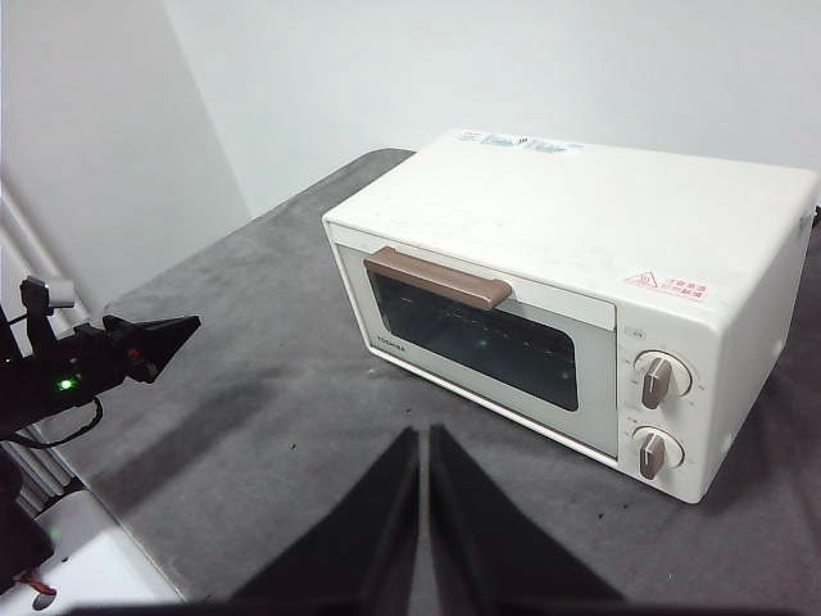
The width across the cream-white boxy toaster oven at (599, 291) works out to 27 centimetres.
The span of the cream-white boxy toaster oven at (599, 291) along its longest direction is 39 centimetres.
The cream-white boxy toaster oven at (599, 291) sits 38 centimetres from the camera.
